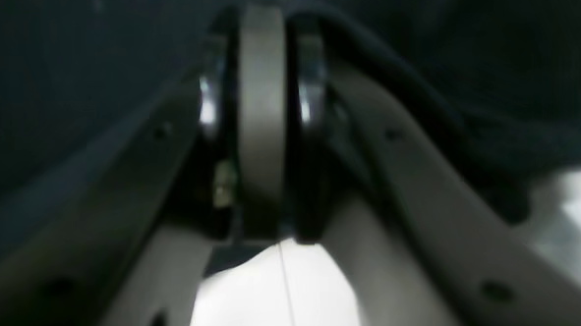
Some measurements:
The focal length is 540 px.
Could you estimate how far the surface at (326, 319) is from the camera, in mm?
The depth is 233 mm.
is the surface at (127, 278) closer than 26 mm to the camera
No
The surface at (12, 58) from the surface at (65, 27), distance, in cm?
I'd say 4.8 cm.
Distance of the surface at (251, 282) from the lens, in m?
0.248 m or so.
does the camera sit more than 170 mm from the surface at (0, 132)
Yes
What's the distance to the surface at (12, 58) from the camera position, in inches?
Maybe 12.2 in.
